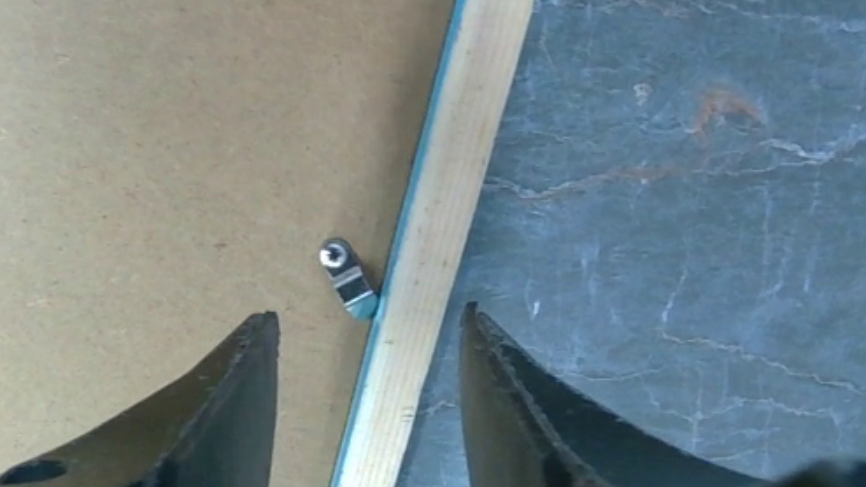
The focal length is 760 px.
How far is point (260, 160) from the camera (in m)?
0.17
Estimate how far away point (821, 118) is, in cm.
18.8
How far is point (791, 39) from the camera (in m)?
0.18
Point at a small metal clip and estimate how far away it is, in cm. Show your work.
Pixel: (344, 279)
Edges: (329, 241), (369, 317)
Size in the image = sqrt((369 - 329)**2 + (317 - 241)**2) = 86 px
Real size ~ 2.1 cm
Distance = focal length * real size / size in the image = 760 * 2.1 / 86 = 18.6 cm
